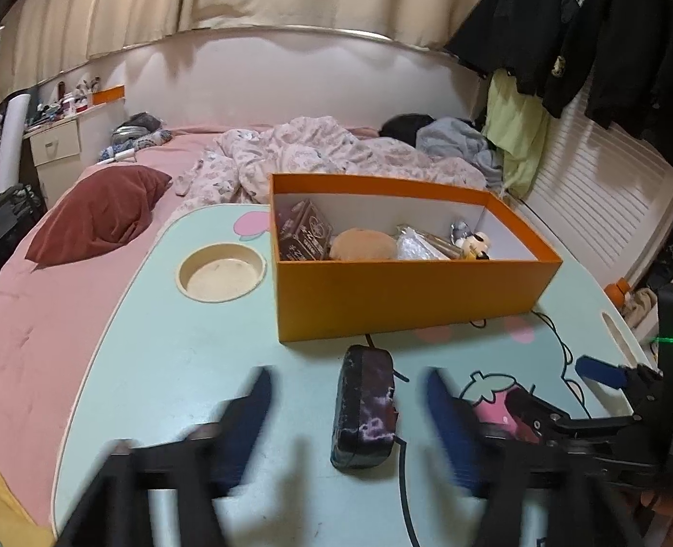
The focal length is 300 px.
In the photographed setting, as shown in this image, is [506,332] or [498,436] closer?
[498,436]

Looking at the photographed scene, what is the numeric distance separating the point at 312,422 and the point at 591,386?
25.1cm

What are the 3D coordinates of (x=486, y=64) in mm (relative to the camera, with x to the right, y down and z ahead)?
(593, -873, 866)

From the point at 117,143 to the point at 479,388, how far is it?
1634 millimetres

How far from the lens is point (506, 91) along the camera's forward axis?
0.839m

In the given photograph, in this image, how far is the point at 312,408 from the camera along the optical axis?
0.156 metres

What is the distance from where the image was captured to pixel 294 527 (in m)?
0.101

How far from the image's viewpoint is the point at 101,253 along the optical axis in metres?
0.578

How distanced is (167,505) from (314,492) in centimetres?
7.8

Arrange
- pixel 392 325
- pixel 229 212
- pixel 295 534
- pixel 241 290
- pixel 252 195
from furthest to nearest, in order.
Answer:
pixel 252 195
pixel 229 212
pixel 241 290
pixel 392 325
pixel 295 534

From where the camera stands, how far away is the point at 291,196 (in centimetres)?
25.3

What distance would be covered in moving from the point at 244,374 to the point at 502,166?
1245mm

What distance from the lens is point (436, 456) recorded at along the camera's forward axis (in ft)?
0.451

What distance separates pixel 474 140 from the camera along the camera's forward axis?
3.637 ft

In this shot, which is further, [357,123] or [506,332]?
[357,123]

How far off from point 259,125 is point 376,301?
4.720 feet

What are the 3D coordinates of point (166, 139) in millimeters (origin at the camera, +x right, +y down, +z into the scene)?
(-830, -671, 1167)

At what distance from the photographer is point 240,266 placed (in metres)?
0.256

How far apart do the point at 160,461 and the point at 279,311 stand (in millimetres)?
117

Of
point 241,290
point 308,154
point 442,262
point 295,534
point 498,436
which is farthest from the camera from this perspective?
point 308,154

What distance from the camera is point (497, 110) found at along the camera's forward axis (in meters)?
0.929

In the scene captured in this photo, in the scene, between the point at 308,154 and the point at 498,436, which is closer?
the point at 498,436

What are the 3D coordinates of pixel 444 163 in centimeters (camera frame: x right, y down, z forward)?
(44.9, -46.9, 113.0)
